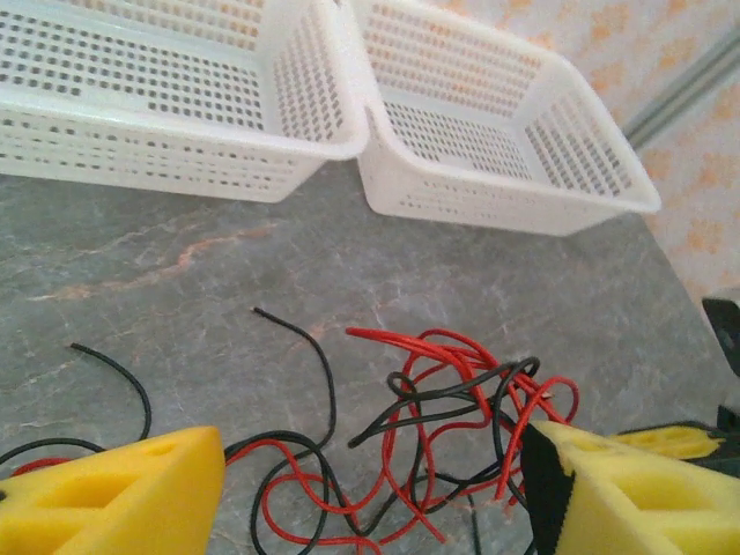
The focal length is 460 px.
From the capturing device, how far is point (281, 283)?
363 millimetres

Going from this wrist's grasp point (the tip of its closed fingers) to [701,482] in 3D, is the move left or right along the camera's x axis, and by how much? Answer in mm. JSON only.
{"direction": "right", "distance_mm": 48}

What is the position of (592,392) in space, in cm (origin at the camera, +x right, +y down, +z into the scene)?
(22.5, 11.2, 44.5)

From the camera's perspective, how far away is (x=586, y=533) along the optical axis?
67 mm

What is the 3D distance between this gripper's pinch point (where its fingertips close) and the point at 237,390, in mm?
233

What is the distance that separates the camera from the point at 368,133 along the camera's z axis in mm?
334

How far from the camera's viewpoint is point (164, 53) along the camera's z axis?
1.418 ft

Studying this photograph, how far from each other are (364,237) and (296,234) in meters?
0.067

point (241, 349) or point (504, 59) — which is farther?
point (504, 59)

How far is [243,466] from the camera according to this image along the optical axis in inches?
11.14

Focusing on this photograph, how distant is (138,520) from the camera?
63 millimetres

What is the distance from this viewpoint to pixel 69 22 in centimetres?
40.0

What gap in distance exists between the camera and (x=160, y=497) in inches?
2.72

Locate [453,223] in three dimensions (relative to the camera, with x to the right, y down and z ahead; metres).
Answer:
(0.096, -0.059, 0.490)

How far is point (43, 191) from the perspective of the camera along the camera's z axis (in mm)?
320

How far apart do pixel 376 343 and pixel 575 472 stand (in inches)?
11.88

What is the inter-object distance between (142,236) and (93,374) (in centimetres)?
10.8

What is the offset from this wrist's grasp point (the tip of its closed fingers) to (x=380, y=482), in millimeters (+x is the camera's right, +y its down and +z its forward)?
(10, 105, 216)

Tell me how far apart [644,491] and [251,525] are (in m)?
0.252

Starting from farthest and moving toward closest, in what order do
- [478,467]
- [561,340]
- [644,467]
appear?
[561,340], [478,467], [644,467]

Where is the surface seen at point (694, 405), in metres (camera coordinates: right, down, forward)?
(0.368, 0.141, 0.502)

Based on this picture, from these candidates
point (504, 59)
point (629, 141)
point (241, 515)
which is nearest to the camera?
point (241, 515)

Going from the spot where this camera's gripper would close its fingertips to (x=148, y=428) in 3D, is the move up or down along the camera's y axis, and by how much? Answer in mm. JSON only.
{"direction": "down", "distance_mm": 55}

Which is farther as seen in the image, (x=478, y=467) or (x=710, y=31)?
(x=710, y=31)

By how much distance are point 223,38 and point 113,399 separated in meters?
0.369

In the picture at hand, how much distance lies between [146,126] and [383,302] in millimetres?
225

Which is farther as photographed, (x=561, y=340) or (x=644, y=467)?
(x=561, y=340)
